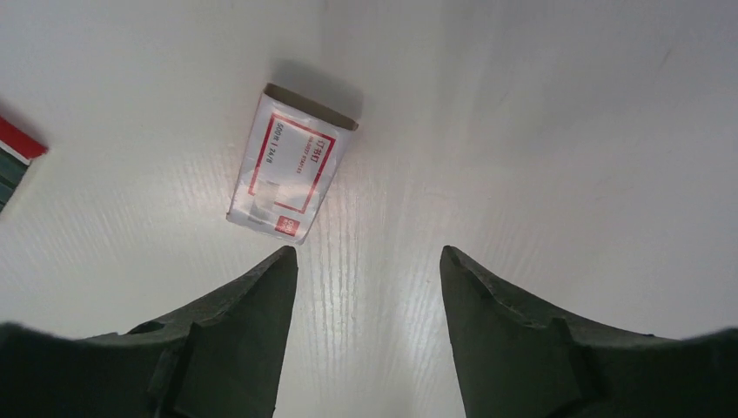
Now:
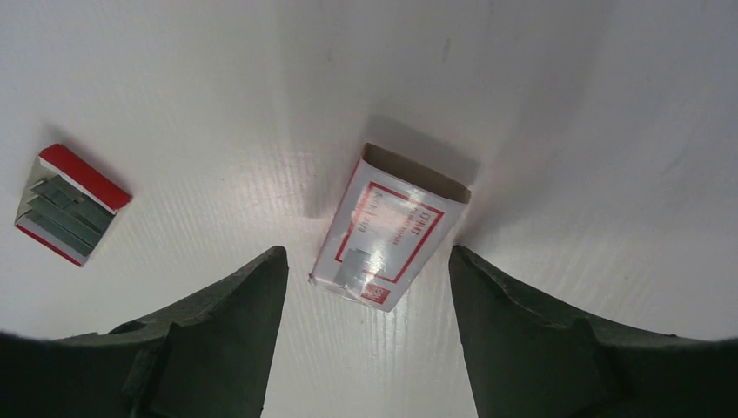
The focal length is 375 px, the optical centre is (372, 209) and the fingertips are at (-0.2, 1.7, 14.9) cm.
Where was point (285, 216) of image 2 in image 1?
[200, 157]
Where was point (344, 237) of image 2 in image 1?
[254, 170]
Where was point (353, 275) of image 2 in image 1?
[266, 208]
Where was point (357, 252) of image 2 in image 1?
[267, 183]
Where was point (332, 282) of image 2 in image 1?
[247, 218]
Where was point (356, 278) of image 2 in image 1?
[268, 211]
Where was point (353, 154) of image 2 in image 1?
[257, 91]
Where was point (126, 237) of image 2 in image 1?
[42, 193]
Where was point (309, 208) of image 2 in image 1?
[220, 143]
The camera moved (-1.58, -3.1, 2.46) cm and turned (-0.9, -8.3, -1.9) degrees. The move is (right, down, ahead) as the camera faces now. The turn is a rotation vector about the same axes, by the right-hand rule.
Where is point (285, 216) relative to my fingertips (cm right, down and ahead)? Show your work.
Same point in image 1: (200, 157)
Lens distortion: small
Corrected for the turn = (200, 157) rotated by (0.9, 8.3, 1.9) degrees = (264, 149)
Shift in y = 149 - 216 = -67 px
Pixels from centre = 149 - 209 = -60 px
Depth = (focal length · move down - pixels from centre · move ahead) / shift = (375 · (-3.1) - (-60) · 2.46) / (-67) = (-1162.5 - (-147.6)) / (-67) = -1014.9 / (-67) = 15.1 cm
Right of the camera = (x - centre x) · depth / focal length = (285 - 372) · 15.1 / 375 = -3.5 cm
Down from the camera = (y - centre y) · depth / focal length = (216 - 209) · 15.1 / 375 = 0.3 cm
From the fingertips = (right, down, depth) - fingertips = (-3.5, 0.3, 15.1) - (-0.2, 1.7, 14.9) = (-3.3, -1.4, 0.2) cm
Between the fingers? maybe
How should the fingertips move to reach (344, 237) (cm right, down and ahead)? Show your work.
Same point in image 1: (254, 170)
Lens distortion: small
Corrected for the turn = (254, 170) rotated by (0.9, 8.3, 1.9) degrees = (313, 163)
Shift in y = 163 - 237 = -74 px
Pixels from centre = 163 - 209 = -46 px
Depth = (focal length · move down - pixels from centre · move ahead) / shift = (375 · (-3.1) - (-46) · 2.46) / (-74) = (-1162.5 - (-113.16)) / (-74) = -1049.34 / (-74) = 14.2 cm
Right of the camera = (x - centre x) · depth / focal length = (344 - 372) · 14.2 / 375 = -1.1 cm
Down from the camera = (y - centre y) · depth / focal length = (237 - 209) · 14.2 / 375 = 1.1 cm
From the fingertips = (right, down, depth) - fingertips = (-1.1, 1.1, 14.2) - (-0.2, 1.7, 14.9) = (-0.9, -0.6, -0.7) cm
Between the fingers? yes
